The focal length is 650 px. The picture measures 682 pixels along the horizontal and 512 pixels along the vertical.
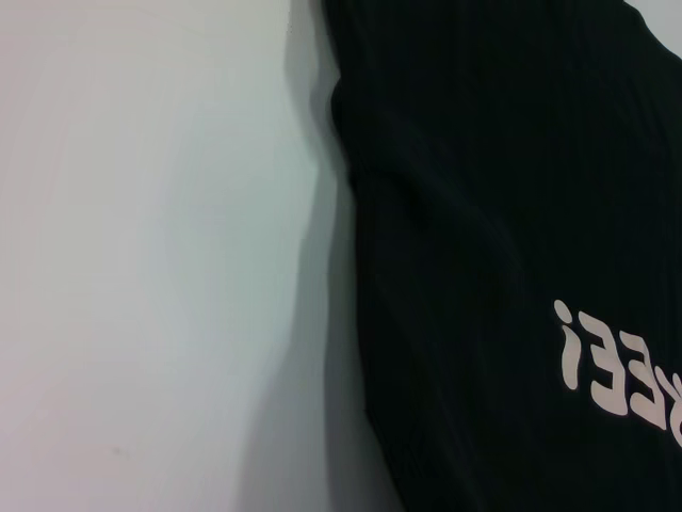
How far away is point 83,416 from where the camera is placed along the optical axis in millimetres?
161

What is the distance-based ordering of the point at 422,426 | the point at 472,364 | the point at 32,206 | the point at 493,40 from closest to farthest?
the point at 32,206
the point at 422,426
the point at 472,364
the point at 493,40

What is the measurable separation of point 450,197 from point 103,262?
0.497ft

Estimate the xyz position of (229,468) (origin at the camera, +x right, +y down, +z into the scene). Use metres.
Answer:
(-0.029, 0.058, 0.181)

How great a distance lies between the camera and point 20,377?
15.5cm

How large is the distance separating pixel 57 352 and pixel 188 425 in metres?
0.040

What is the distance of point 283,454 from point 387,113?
0.148 meters

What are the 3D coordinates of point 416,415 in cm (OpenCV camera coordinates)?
(2.8, 5.2, 21.9)

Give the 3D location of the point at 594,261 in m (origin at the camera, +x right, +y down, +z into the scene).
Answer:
(0.153, 0.001, 0.385)

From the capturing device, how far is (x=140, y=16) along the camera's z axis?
229 millimetres

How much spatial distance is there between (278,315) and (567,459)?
0.153 meters

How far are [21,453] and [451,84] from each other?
0.902ft

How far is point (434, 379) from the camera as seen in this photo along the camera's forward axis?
0.765 feet

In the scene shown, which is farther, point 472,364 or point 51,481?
point 472,364

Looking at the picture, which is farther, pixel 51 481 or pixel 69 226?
pixel 69 226

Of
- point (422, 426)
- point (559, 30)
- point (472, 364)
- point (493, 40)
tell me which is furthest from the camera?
point (559, 30)

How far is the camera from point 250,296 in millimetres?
211

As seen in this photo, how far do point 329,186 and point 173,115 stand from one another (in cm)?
6.9

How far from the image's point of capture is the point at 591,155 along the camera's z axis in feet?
1.468

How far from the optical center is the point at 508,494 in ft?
0.807

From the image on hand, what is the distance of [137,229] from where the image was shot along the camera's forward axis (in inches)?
7.60

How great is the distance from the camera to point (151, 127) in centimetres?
21.2

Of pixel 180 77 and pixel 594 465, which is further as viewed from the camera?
pixel 594 465
